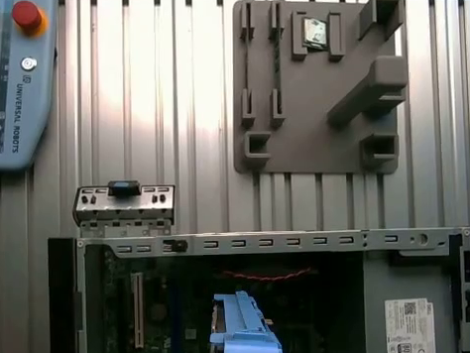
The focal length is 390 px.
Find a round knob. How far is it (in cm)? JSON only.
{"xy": [26, 14], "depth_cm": 43.3}
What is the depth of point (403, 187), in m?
0.50
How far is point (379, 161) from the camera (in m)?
0.47
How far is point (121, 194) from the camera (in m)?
0.35
